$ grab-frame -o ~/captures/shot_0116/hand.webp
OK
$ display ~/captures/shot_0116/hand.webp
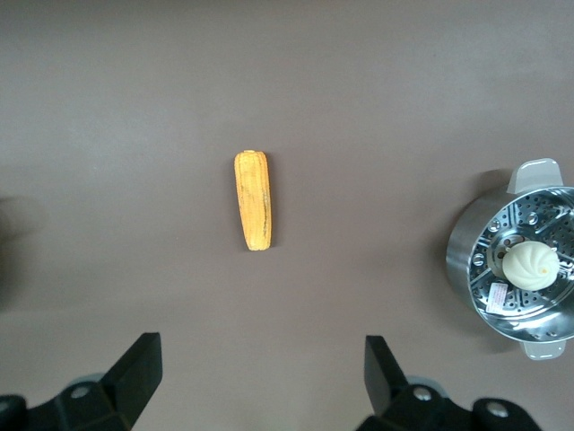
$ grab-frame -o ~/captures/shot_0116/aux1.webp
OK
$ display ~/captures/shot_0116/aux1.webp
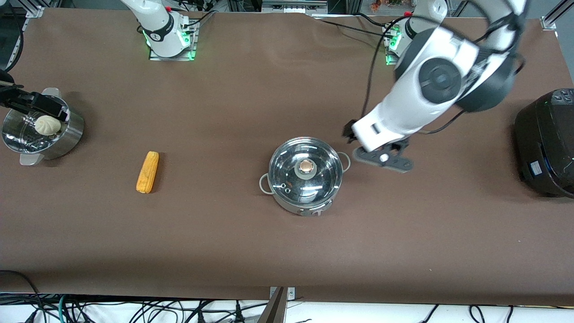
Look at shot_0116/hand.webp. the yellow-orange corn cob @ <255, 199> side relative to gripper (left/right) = Left
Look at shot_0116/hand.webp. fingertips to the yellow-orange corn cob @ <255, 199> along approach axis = 37.0 centimeters
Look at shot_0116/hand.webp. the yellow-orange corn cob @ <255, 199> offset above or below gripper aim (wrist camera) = 4.3 centimeters up
